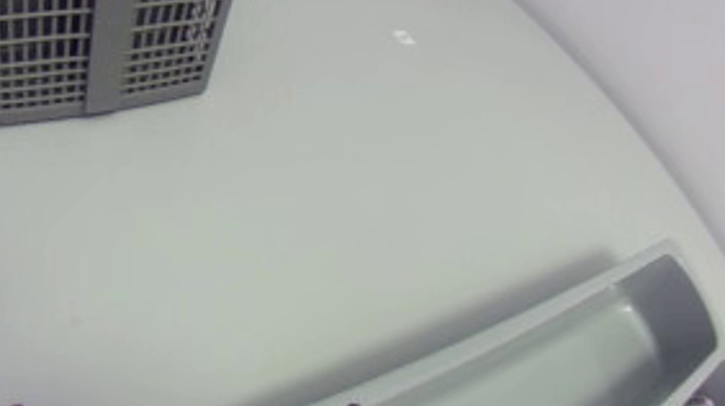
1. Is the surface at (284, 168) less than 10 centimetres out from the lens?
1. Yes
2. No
2
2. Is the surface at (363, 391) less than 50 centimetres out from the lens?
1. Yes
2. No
1
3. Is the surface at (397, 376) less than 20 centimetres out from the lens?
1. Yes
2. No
2
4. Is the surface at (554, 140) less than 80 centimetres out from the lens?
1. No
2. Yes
2
